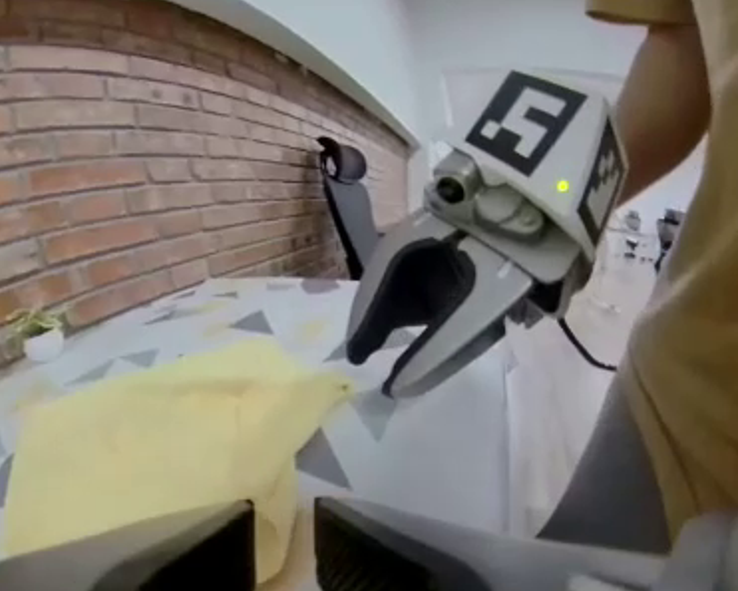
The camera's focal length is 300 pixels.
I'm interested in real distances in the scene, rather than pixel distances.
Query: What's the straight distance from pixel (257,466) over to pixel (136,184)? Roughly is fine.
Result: 59 cm
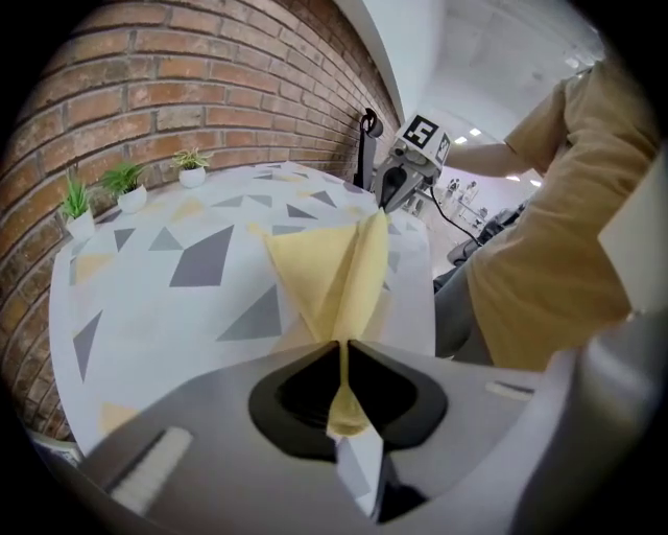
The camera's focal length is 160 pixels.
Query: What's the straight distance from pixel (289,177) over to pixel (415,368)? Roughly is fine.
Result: 53 cm
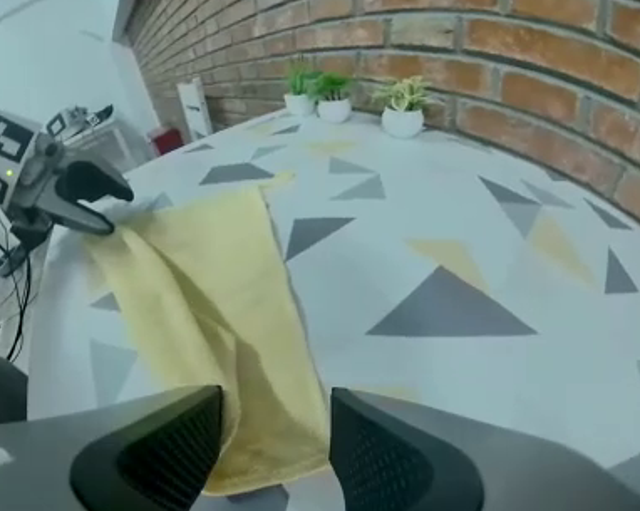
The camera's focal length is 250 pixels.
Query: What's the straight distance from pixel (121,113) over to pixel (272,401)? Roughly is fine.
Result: 281 cm
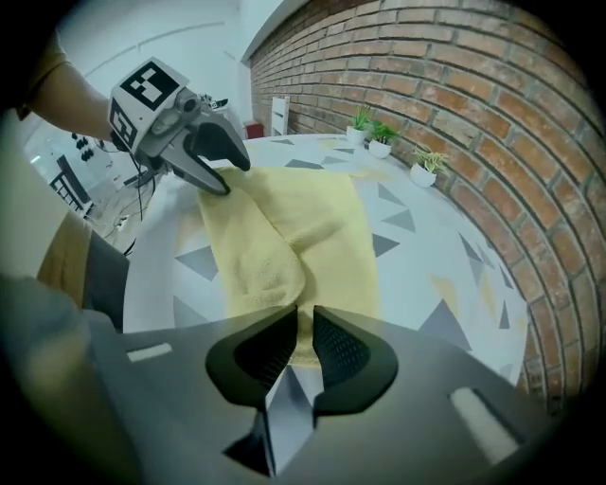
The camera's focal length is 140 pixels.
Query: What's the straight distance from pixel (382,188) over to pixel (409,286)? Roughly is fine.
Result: 18 cm
